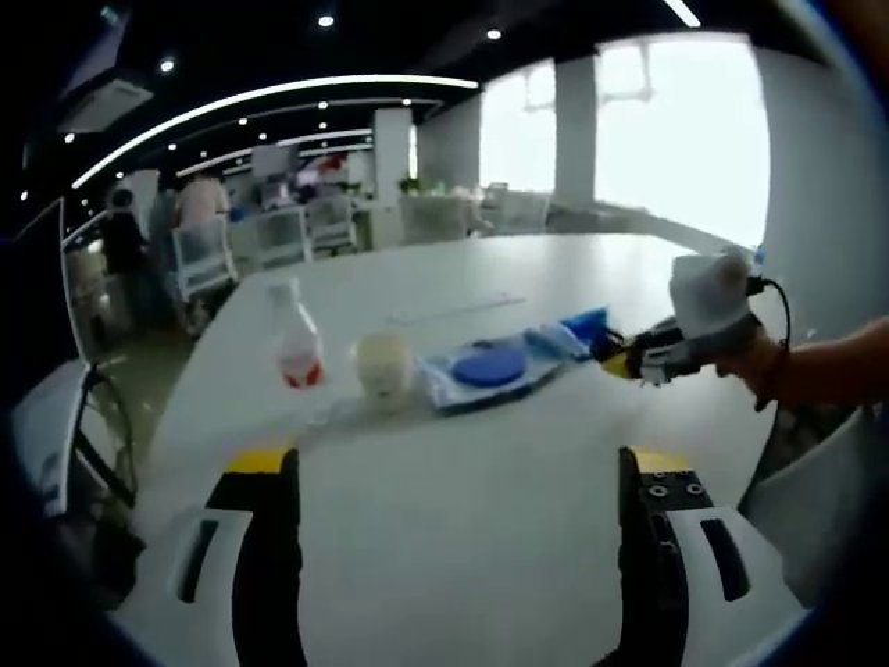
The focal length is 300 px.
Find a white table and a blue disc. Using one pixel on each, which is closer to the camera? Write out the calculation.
White table: at (459, 556), depth ≈ 18.7 cm
Blue disc: at (489, 366), depth ≈ 40.7 cm
Comparison: 18.7 < 40.7
Closer to the camera: white table
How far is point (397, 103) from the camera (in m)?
4.32
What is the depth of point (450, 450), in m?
0.29
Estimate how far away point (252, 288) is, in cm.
74.8
